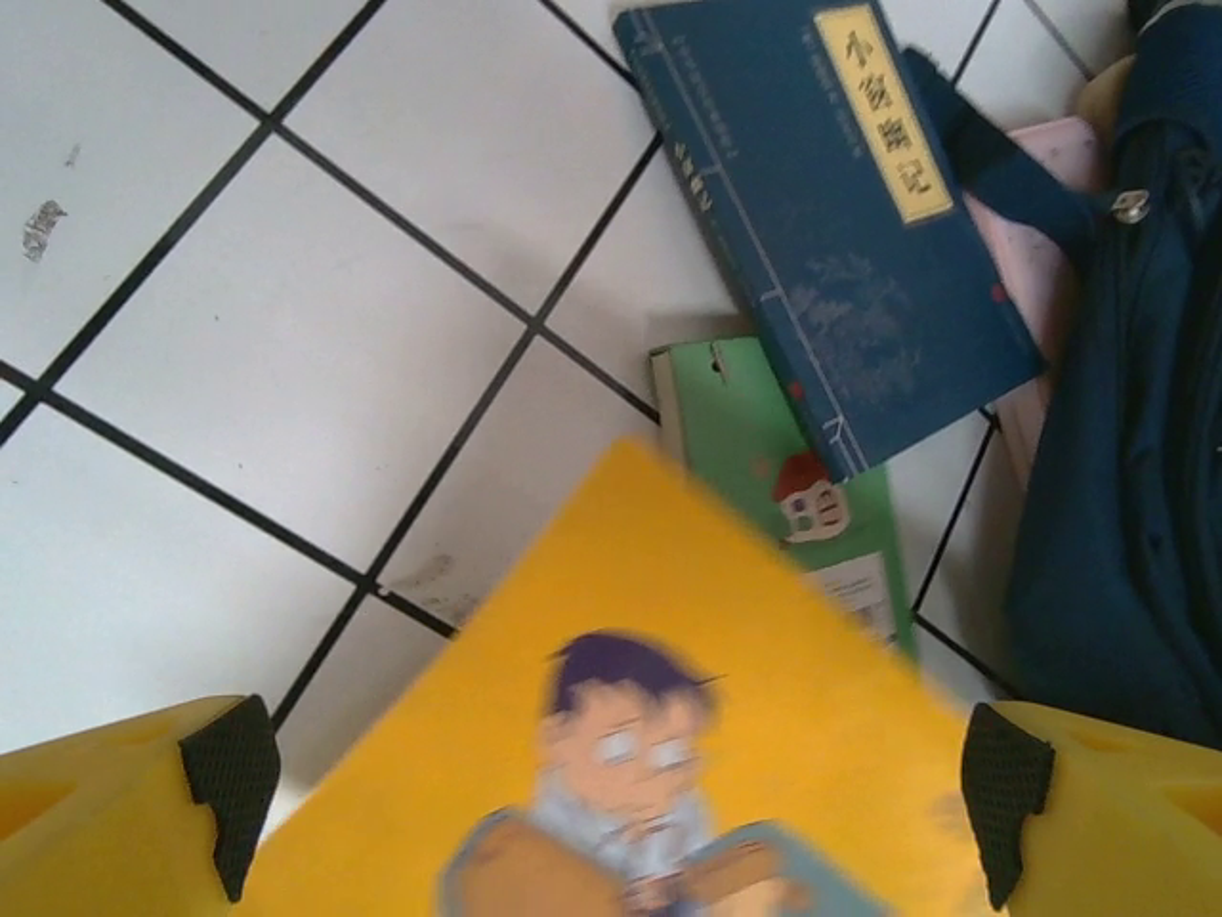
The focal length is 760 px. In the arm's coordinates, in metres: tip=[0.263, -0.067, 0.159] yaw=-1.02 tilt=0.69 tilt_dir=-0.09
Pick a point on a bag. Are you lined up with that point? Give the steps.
Bag: pixel (1114, 602)
Going straight down, the gripper lands at: (394, 609)
Error right in the image ≈ 0.237 m
Error up in the image ≈ -0.002 m
Image right, in the arm's axes = (cos(yaw), sin(yaw)) = (cos(-1.02), sin(-1.02)) = (0.523, -0.852)
Image up, in the arm's axes = (-sin(yaw), cos(yaw)) = (0.852, 0.523)
Move = error right · image right + error up · image up = 0.237 · (0.523, -0.852) + (-0.002) · (0.852, 0.523) = (0.122, -0.203) m
New position = tip + move = (0.263, -0.067) + (0.122, -0.203) = (0.385, -0.270) m
Length of the move = √(0.122² + (-0.203)²) = 0.237 m
Lined up (within 0.02 m)? 0.237 ≥ 0.02, so no
